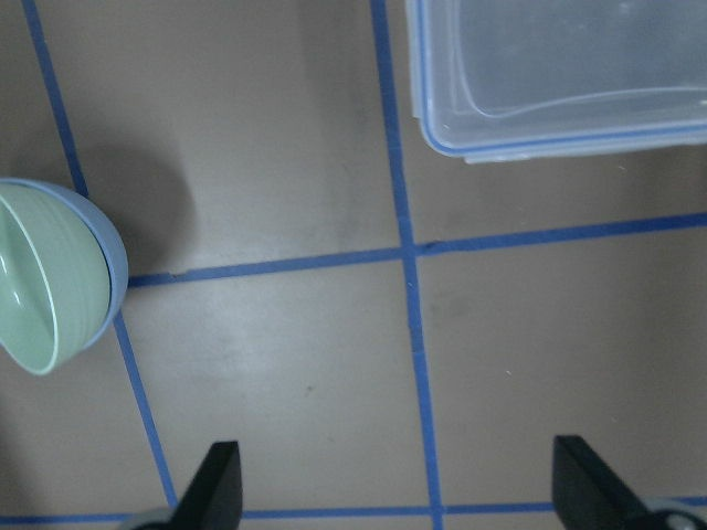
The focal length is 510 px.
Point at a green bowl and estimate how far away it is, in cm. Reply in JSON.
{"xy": [55, 281], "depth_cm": 30.7}
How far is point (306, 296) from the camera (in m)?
0.40
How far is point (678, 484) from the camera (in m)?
0.42
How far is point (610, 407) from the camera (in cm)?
40.1
